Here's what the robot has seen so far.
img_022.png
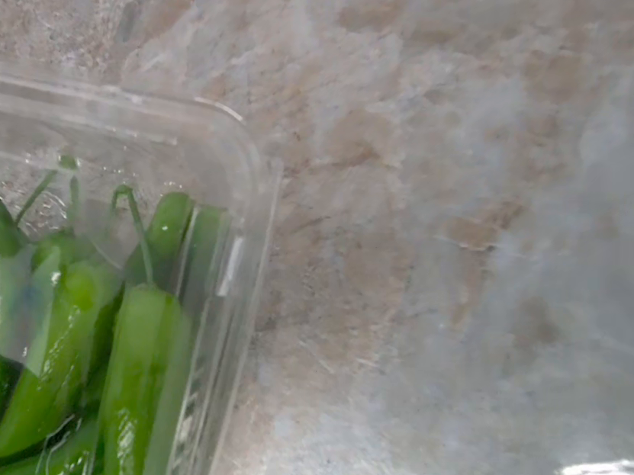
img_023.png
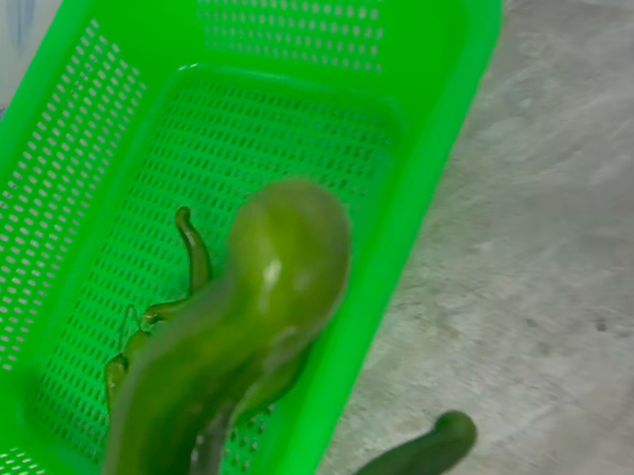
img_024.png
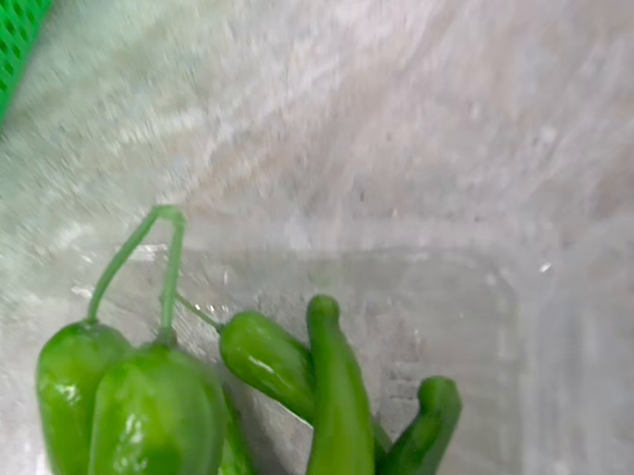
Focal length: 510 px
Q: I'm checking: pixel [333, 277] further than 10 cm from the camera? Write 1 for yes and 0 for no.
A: 1
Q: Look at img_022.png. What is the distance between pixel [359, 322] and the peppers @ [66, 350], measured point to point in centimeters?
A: Approx. 9.1 cm.
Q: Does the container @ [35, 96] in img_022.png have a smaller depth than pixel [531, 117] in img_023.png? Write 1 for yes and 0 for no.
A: 1
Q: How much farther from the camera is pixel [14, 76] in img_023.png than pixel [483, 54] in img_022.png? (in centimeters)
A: 28.5 cm.
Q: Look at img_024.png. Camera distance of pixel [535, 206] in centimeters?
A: Approx. 20.9 cm.
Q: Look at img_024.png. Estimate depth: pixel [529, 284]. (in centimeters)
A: Approx. 20.3 cm.
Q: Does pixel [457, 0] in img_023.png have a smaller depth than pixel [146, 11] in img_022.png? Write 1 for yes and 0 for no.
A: 0
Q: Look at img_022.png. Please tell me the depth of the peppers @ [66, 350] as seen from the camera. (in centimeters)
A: Approx. 14.5 cm.
